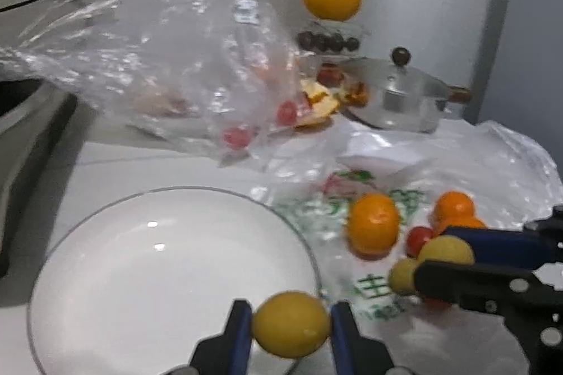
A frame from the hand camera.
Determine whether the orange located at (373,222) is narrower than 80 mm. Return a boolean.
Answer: true
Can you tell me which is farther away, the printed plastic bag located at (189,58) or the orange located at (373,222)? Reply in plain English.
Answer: The printed plastic bag, it's more distant.
